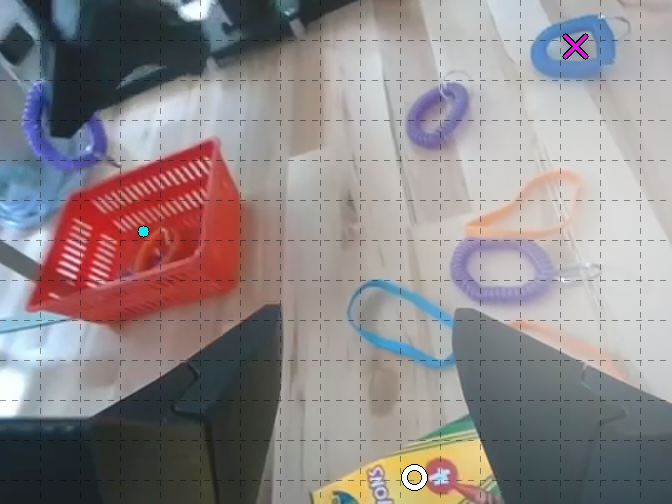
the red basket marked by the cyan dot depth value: 15.8 inches
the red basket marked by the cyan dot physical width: 6.4 inches
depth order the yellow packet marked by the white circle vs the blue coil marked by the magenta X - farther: the blue coil
